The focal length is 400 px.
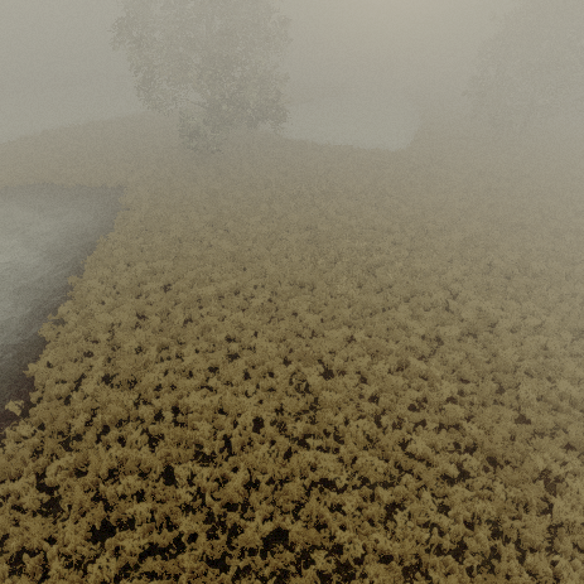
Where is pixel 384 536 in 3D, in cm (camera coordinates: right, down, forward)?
(207, 562, 984)

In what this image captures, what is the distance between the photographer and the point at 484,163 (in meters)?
33.6

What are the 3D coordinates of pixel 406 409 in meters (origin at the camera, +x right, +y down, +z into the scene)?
(3.37, 3.48, 12.66)

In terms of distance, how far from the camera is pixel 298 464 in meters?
10.8

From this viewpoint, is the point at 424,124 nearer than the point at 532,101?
No

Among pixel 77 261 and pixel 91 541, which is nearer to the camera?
pixel 91 541

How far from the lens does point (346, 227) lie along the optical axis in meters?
22.8

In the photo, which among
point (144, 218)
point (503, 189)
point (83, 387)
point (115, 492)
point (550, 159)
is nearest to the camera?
point (115, 492)

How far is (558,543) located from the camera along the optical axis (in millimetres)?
9888

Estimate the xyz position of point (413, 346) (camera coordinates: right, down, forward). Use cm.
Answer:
(427, 191, 1510)

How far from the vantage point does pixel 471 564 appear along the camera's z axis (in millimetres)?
9246

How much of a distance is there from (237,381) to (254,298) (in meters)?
4.63

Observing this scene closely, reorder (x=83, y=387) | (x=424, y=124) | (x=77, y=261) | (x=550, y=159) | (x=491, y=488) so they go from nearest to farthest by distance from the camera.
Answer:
(x=491, y=488) < (x=83, y=387) < (x=77, y=261) < (x=550, y=159) < (x=424, y=124)

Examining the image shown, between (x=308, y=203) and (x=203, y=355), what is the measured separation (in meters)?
14.8

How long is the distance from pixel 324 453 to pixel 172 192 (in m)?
20.9

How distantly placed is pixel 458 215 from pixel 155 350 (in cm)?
1960

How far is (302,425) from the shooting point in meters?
11.8

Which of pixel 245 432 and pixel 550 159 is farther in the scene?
pixel 550 159
